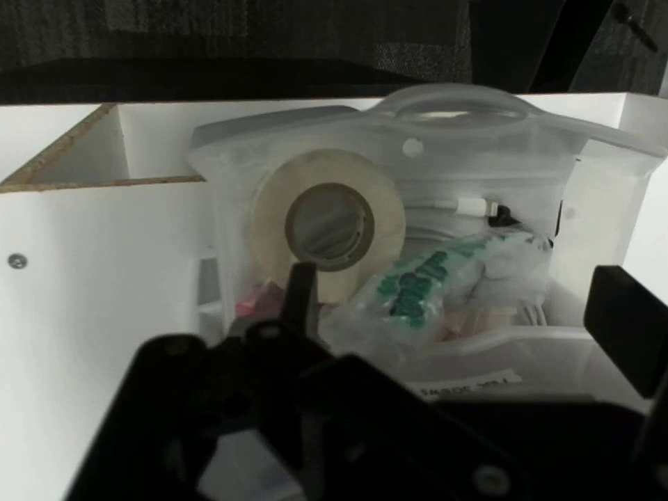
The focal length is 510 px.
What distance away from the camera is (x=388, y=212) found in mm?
180

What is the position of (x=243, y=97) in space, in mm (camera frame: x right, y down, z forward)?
(-95, -162, 544)

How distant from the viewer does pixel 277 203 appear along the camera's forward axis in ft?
0.568

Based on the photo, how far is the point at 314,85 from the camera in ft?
1.848

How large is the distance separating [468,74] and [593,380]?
39.43 inches

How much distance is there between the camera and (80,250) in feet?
0.818

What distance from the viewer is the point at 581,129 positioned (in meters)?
0.176

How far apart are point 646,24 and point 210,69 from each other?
38.04 inches

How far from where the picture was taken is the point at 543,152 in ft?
0.650

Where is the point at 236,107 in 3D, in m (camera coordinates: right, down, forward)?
(-0.100, -0.147, 0.530)

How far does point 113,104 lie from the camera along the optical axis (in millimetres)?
503

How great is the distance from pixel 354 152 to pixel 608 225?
0.106 metres

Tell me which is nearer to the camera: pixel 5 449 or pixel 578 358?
pixel 578 358

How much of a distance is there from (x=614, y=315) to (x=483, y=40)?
0.975 meters

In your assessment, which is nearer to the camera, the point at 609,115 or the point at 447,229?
the point at 447,229

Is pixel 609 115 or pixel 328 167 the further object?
pixel 609 115

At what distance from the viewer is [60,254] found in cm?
24.8

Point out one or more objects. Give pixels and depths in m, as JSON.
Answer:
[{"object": "shallow translucent-white plastic drawer", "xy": [509, 161], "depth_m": 0.198}]
